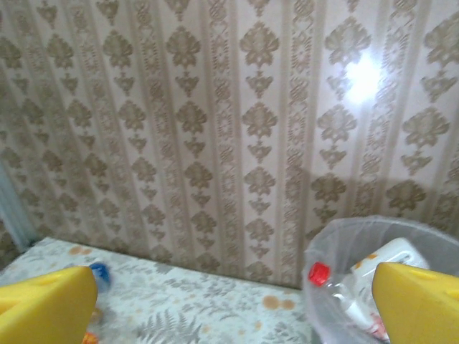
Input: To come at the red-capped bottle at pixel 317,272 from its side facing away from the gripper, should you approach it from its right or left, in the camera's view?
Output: right
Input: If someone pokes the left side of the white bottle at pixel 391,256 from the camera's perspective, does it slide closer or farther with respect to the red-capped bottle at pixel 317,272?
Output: farther
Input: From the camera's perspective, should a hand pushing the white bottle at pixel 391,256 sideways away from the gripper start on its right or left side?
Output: left
